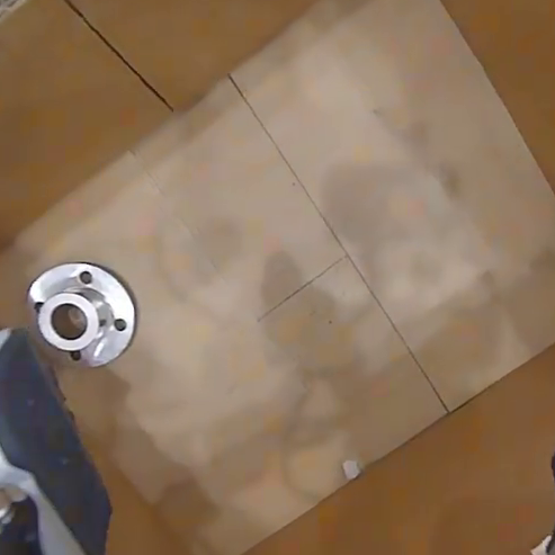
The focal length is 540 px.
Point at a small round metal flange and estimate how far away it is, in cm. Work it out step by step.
Position in the image: (82, 307)
Edge pixels: (45, 273), (123, 351)
Apparent span = sqrt((123 - 45)**2 + (351 - 273)**2) = 110 px
Actual span ~ 5.8 cm
Depth = focal length * actual span / apparent span = 540 * 5.8 / 110 = 28.5 cm
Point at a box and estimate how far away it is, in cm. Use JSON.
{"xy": [403, 101], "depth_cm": 28.0}
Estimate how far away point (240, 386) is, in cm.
30.9
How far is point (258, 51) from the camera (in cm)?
26.8
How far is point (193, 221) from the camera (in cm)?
28.7
